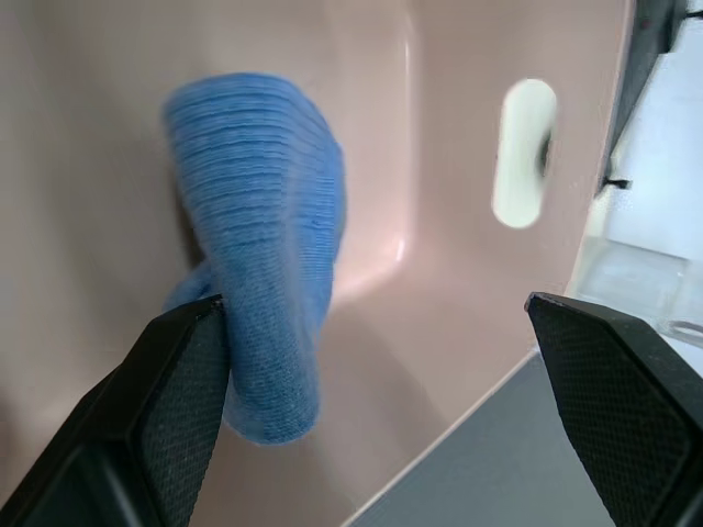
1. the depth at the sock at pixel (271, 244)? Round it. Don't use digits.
Nine centimetres
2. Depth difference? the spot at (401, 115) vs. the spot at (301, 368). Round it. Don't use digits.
Twelve centimetres
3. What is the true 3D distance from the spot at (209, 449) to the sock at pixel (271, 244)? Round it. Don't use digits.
Four centimetres
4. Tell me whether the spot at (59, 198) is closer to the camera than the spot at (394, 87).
Yes
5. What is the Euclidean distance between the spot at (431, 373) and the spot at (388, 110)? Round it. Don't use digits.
Thirteen centimetres
